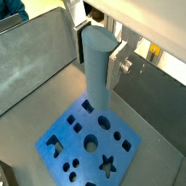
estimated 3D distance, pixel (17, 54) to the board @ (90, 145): 41.7 cm
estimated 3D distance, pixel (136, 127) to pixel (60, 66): 40.2 cm
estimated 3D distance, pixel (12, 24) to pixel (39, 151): 43.0 cm
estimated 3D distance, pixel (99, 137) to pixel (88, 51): 26.4 cm
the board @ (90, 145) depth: 38.0 cm
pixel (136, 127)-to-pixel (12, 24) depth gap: 7.9 cm
